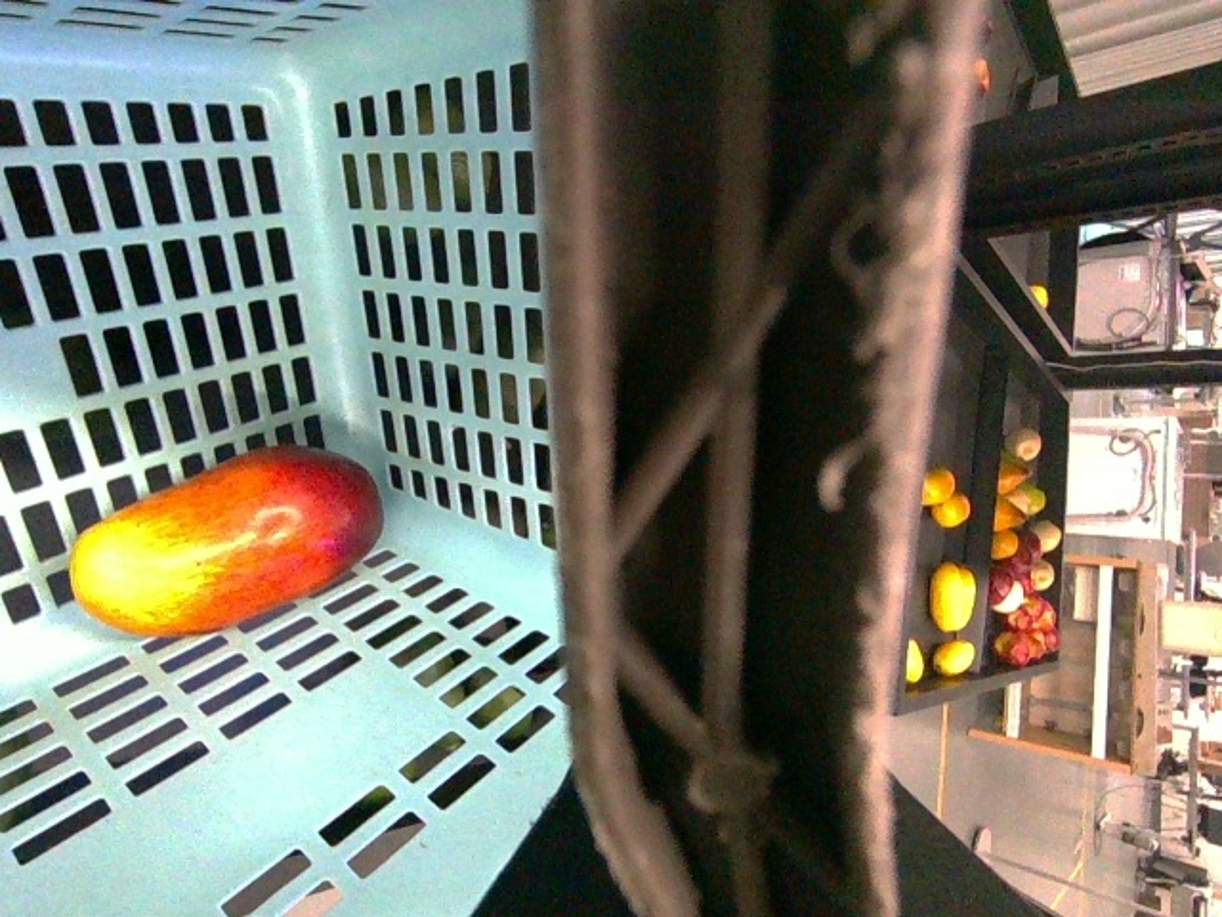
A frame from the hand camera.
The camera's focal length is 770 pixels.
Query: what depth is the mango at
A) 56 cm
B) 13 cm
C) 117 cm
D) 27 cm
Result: D)
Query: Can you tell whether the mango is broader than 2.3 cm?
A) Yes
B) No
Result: A)
